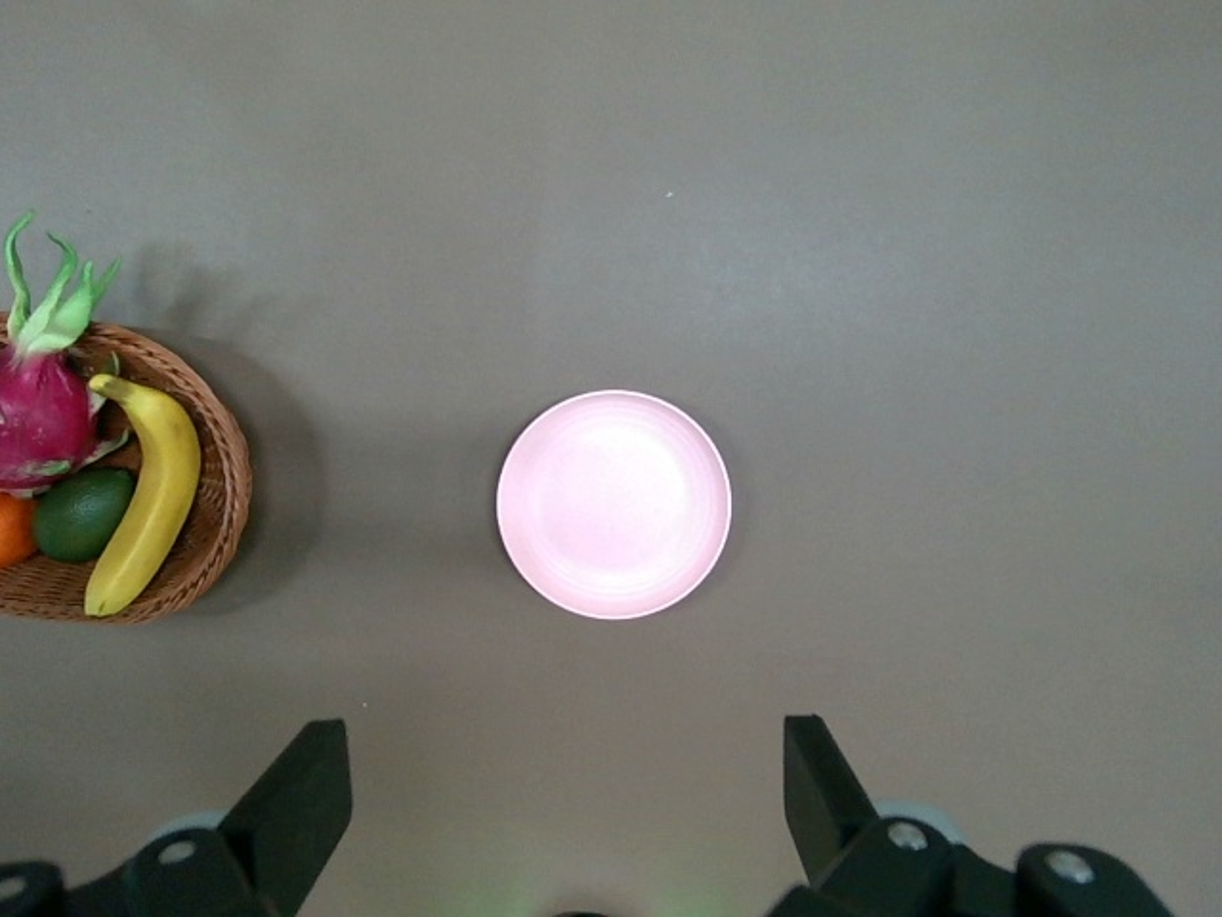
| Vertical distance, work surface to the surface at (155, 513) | 6.5 centimetres |
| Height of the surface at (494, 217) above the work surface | 0.0 centimetres |
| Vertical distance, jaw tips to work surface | 47.9 centimetres |
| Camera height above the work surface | 63.1 centimetres |
